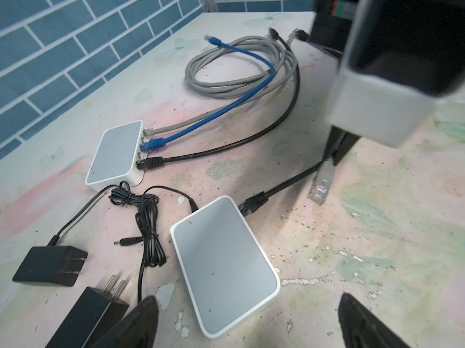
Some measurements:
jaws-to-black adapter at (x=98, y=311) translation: left: 4.9 inches, down: 2.9 inches and forward: 1.8 inches
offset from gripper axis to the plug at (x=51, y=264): left: 7.8 inches and down: 2.6 inches
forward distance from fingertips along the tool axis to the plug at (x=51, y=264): 3.5 inches
